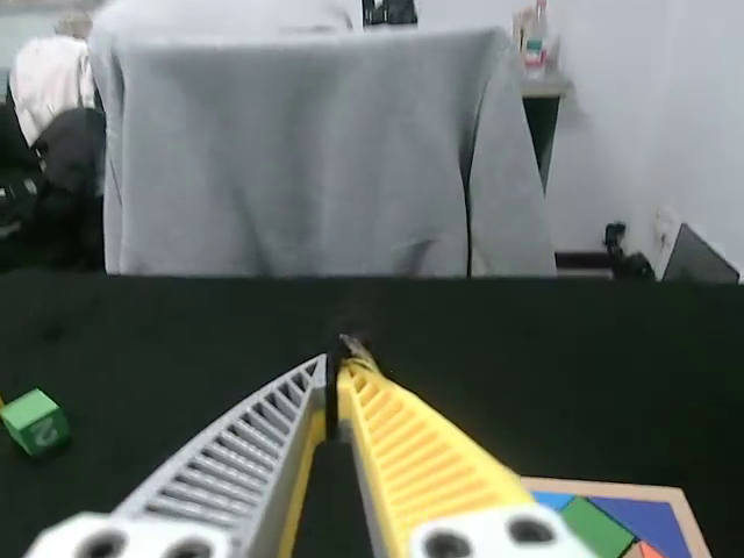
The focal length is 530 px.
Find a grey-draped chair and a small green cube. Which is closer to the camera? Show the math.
Grey-draped chair: at (315, 152), depth ≈ 65.8 cm
Small green cube: at (34, 422), depth ≈ 38.3 cm
Comparison: 38.3 < 65.8
Closer to the camera: small green cube
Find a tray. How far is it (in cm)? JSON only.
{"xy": [686, 512], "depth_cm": 31.1}
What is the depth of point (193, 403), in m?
0.424
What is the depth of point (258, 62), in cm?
60.4
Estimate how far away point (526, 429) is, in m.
0.377
